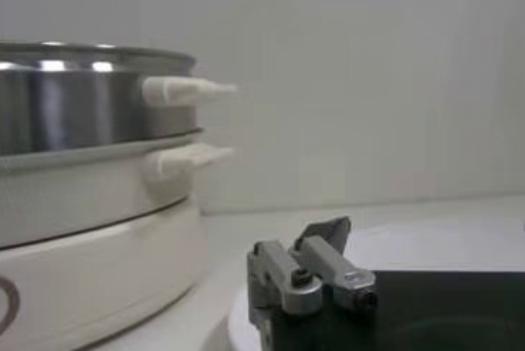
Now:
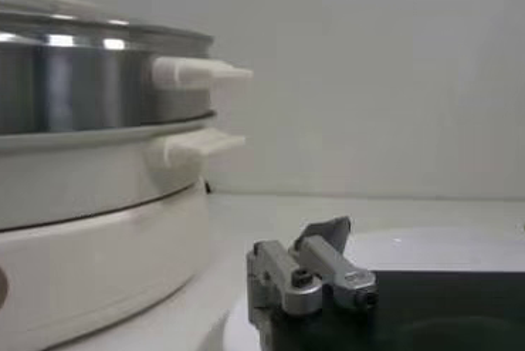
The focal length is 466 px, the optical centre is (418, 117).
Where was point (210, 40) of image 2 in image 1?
[193, 61]
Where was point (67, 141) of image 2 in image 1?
[65, 159]
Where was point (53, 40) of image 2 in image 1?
[45, 66]
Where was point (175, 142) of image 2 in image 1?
[167, 155]
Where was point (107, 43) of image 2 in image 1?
[96, 66]
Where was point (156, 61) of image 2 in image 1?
[145, 80]
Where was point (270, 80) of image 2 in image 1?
[249, 99]
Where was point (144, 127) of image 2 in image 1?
[136, 142]
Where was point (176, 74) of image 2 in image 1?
[165, 90]
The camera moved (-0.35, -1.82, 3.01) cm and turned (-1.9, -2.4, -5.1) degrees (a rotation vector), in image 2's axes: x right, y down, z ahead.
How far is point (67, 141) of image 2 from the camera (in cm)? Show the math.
In image 1: (65, 159)
Lens distortion: small
Without the rotation = (65, 159) rotated by (1.9, 2.4, 5.1) degrees = (94, 113)
Parallax in y = 113 - 141 = -28 px
Pixels from centre = 113 - 117 = -4 px
Depth = (focal length * move down - pixels from centre * move ahead) / parallax = (466 * (-1.82) - (-4) * 3.01) / (-28) = (-848.12 - (-12.04)) / (-28) = -836.08 / (-28) = 29.9 cm
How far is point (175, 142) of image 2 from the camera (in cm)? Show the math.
In image 1: (167, 155)
Lens distortion: small
Without the rotation = (167, 155) rotated by (1.9, 2.4, 5.1) degrees = (190, 118)
Parallax in y = 118 - 142 = -24 px
Pixels from centre = 118 - 117 = 1 px
Depth = (focal length * move down - pixels from centre * move ahead) / parallax = (466 * (-1.82) - 1 * 3.01) / (-24) = (-848.12 - 3.01) / (-24) = -851.13 / (-24) = 35.5 cm
